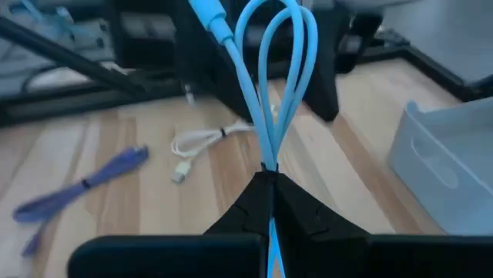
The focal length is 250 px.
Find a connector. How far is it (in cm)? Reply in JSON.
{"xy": [183, 166], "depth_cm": 33.1}
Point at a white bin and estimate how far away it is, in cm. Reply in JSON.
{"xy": [441, 158], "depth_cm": 23.1}
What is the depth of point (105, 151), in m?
0.363
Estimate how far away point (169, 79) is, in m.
0.443
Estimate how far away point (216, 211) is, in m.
0.287
